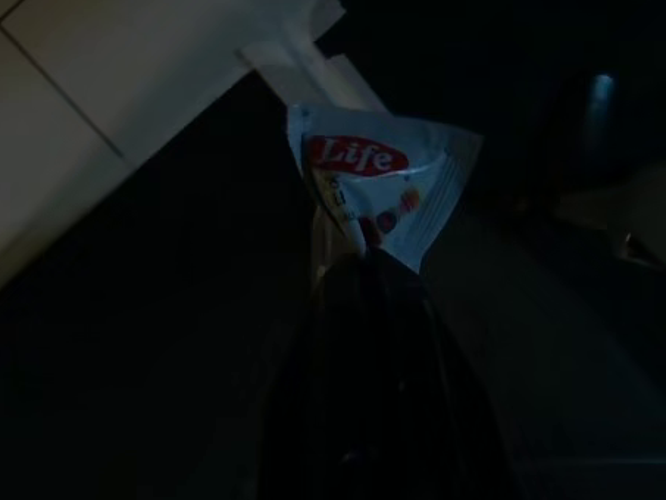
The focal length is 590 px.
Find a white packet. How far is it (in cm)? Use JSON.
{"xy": [381, 175], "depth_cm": 12.1}
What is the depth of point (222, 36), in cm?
51.5
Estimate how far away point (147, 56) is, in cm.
51.3
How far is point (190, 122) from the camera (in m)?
0.531
